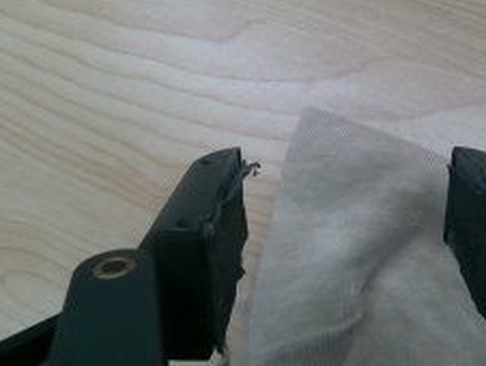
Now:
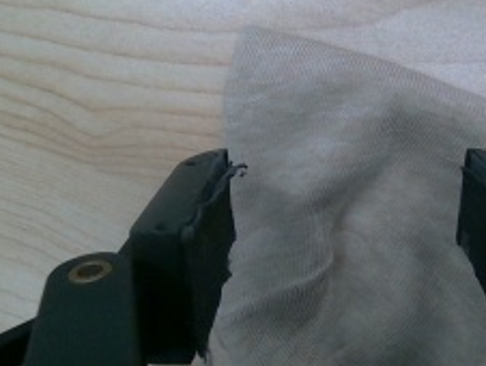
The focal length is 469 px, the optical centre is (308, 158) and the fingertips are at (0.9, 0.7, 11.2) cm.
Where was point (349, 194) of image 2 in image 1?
[381, 257]
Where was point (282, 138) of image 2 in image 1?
[330, 202]
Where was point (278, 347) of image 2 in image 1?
out of view
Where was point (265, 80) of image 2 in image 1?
[321, 152]
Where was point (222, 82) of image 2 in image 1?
[280, 153]
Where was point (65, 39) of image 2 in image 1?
[150, 105]
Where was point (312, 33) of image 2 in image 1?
[361, 121]
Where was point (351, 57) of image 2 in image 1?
[394, 141]
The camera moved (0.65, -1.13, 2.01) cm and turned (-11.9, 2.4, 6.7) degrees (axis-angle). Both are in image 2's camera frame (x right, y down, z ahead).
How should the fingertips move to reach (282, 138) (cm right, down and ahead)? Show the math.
Match in image 1: (330, 202)
Lens distortion: small
With the camera's turn undone = (330, 202) rotated by (11.9, -2.4, -6.7) degrees = (310, 103)
Parallax in y = 103 - 138 = -35 px
Pixels from centre = 103 - 158 = -55 px
Depth = (focal length * move down - pixels from centre * move ahead) / parallax = (469 * (-1.13) - (-55) * 2.01) / (-35) = (-529.97 - (-110.55)) / (-35) = -419.42 / (-35) = 12.0 cm
Right of the camera = (x - centre x) * depth / focal length = (282 - 308) * 12.0 / 469 = -0.7 cm
Down from the camera = (y - centre y) * depth / focal length = (138 - 158) * 12.0 / 469 = -0.5 cm
Offset = (right, down, depth) - fingertips = (-0.7, -0.5, 12.0) - (0.9, 0.7, 11.2) = (-1.6, -1.2, 0.8) cm
If I closed now, would that point be between the fingertips? maybe
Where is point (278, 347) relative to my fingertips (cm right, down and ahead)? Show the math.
Match in image 1: out of view, so can't triangulate
Estimated depth ~ 13.4 cm
Right of the camera = (x - centre x) * depth / focal length = (278 - 308) * 13.4 / 469 = -0.9 cm
Down from the camera = (y - centre y) * depth / focal length = (347 - 158) * 13.4 / 469 = 5.4 cm
Offset = (right, down, depth) - fingertips = (-0.9, 5.4, 13.4) - (0.9, 0.7, 11.2) = (-1.8, 4.7, 2.2) cm
If I closed now, would that point be between the fingertips? no
